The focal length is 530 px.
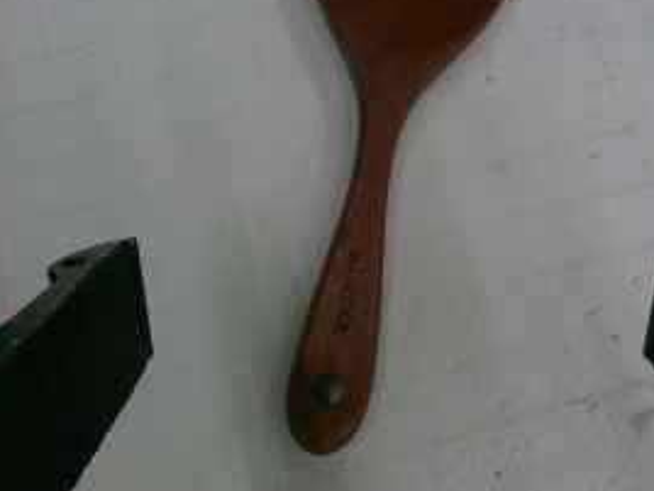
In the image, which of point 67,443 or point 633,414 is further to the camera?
point 633,414

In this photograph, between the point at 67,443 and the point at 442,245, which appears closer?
the point at 67,443

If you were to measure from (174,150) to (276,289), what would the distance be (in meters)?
0.058

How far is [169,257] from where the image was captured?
0.169m

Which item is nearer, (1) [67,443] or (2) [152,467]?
(1) [67,443]

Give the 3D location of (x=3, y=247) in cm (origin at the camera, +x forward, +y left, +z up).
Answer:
(17.0, 10.3, -0.1)

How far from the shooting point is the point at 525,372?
161 mm

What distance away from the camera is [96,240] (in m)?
0.170

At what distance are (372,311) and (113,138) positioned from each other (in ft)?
0.341

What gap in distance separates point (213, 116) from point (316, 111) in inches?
1.36

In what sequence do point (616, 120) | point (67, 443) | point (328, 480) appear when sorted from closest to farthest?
point (67, 443), point (328, 480), point (616, 120)

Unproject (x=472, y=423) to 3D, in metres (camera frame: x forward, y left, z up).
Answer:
(0.158, -0.043, -0.053)

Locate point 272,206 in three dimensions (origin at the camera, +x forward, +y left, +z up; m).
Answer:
(0.173, 0.018, 0.013)

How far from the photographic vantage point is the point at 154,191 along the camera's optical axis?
0.174 m

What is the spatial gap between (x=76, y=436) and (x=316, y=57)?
146 mm

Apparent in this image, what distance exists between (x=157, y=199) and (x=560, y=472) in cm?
14.9

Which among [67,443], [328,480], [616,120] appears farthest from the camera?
[616,120]

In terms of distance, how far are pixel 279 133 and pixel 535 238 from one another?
91 millimetres

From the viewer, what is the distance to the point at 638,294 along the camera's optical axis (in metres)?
0.166

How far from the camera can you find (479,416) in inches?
6.23

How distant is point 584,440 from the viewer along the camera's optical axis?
157 mm

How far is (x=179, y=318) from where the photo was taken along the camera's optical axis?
6.50 inches

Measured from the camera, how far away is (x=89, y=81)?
182 mm
